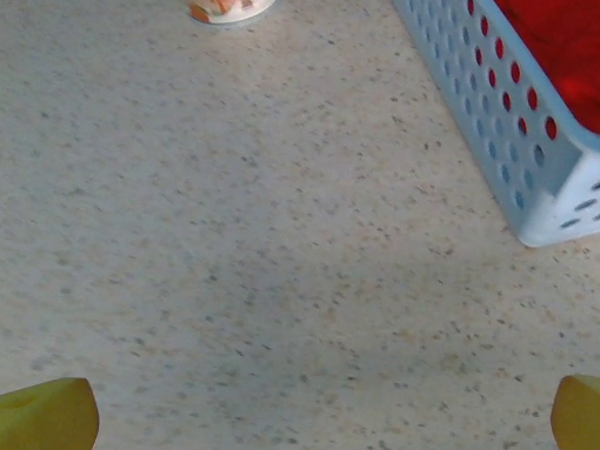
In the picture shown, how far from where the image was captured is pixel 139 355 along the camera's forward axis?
206 millimetres

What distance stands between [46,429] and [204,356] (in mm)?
123

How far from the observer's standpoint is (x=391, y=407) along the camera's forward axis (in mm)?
180

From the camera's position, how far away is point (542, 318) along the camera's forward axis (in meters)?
0.190

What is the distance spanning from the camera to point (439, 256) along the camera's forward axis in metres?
0.211

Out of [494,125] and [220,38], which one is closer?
[494,125]

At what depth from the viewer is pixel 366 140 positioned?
9.96 inches

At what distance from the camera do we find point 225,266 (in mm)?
224

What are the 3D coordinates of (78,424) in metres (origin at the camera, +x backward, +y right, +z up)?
(-0.090, -0.043, -0.039)

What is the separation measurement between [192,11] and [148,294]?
0.684 feet

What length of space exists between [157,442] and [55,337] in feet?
0.240

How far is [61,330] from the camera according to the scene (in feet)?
0.715

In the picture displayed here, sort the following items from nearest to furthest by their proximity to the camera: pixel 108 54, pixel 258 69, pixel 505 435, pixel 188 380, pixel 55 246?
pixel 505 435
pixel 188 380
pixel 55 246
pixel 258 69
pixel 108 54

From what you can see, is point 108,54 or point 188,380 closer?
point 188,380

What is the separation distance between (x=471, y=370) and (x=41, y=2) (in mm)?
407

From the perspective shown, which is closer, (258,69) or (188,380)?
(188,380)

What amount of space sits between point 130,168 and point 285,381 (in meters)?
0.152

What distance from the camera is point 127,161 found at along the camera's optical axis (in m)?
0.269

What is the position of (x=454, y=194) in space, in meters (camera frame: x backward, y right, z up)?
(-0.227, 0.077, 0.015)

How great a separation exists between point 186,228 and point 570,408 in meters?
0.192

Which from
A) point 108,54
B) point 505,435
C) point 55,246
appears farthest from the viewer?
point 108,54

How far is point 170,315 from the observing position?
0.215 m

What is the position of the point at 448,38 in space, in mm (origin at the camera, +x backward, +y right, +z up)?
(-231, 76, 95)
